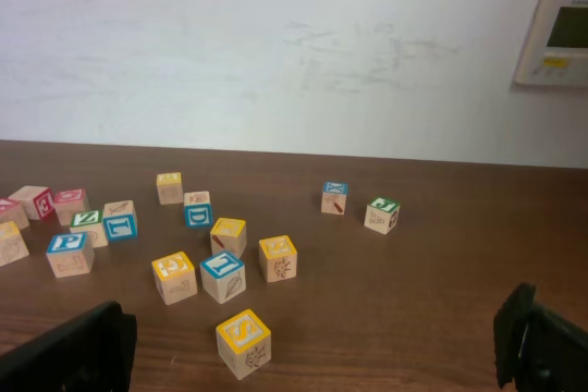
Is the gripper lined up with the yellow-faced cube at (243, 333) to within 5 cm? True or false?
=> false
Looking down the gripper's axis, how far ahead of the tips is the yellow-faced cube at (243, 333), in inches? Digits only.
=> 4.7
